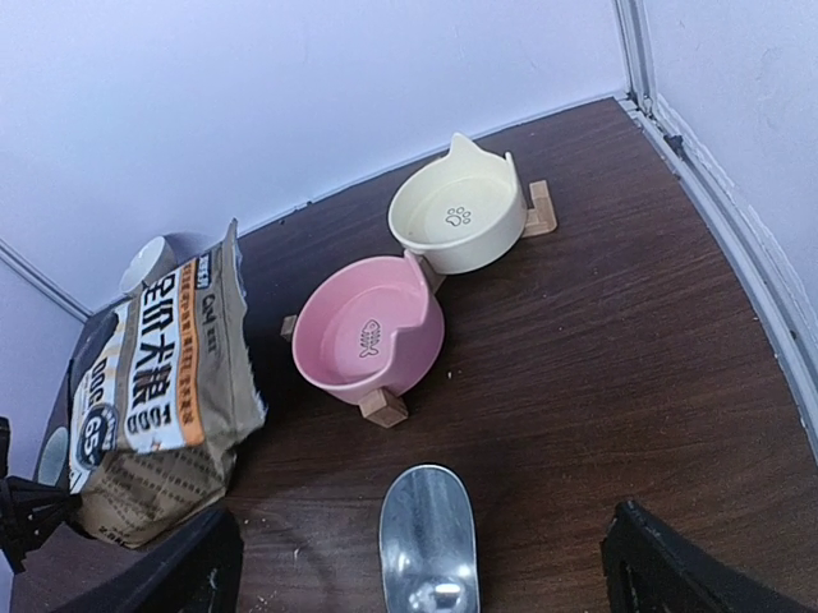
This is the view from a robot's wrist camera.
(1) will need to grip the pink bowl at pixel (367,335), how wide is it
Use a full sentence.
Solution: The real-world width of the pink bowl at pixel (367,335) is close to 126 millimeters.
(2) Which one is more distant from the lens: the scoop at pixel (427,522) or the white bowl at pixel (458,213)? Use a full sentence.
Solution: Out of the scoop at pixel (427,522) and the white bowl at pixel (458,213), the one further from the camera is the white bowl.
